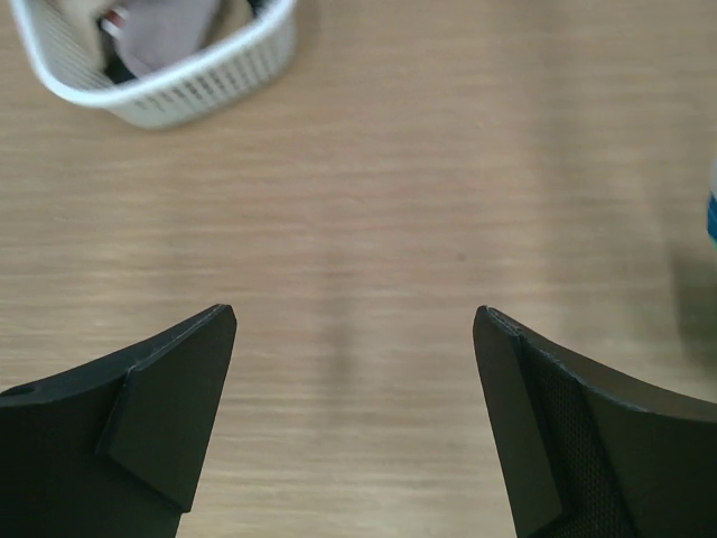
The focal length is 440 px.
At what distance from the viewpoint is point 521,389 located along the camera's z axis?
0.110 metres

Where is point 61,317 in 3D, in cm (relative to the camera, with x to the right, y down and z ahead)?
(-27.6, 4.5, 40.0)

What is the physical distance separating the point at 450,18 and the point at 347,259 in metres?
0.265

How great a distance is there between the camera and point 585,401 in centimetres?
8.0

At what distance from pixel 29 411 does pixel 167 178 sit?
0.402 metres

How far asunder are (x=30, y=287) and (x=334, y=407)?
31.0cm

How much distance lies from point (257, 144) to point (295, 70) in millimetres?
87

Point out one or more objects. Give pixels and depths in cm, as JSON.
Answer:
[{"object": "white perforated basket", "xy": [168, 95], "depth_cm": 36.8}]

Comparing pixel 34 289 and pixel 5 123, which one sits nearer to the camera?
pixel 34 289

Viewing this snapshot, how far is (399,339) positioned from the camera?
365 millimetres

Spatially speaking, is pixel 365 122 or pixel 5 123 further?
pixel 5 123

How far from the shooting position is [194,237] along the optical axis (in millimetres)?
405

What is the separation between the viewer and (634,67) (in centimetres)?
40.0

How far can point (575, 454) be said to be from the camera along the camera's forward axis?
0.271 ft

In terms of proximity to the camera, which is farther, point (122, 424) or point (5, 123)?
point (5, 123)

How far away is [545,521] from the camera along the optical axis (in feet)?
0.314

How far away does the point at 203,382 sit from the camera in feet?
0.400

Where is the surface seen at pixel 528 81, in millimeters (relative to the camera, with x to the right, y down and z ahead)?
(157, -175, 408)
